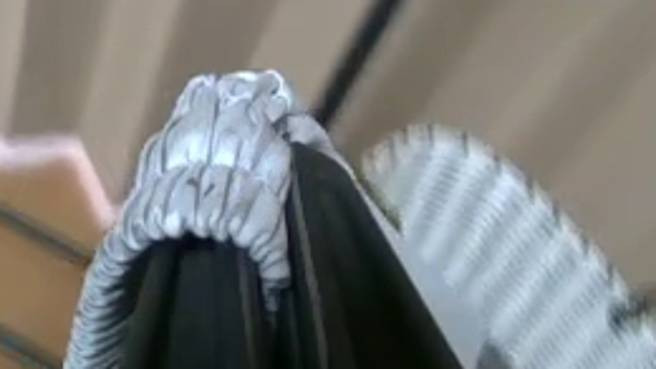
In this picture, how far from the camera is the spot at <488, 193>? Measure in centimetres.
76 centimeters

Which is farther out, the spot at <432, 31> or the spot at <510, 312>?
The spot at <432, 31>

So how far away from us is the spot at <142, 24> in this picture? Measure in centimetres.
104 centimeters

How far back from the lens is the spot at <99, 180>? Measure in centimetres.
108 centimeters

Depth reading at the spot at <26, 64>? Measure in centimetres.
108 centimeters

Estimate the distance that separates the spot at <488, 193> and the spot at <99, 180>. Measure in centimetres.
56 centimeters

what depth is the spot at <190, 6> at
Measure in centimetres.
102 centimeters

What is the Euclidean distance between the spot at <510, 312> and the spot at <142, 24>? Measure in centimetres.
59 centimeters

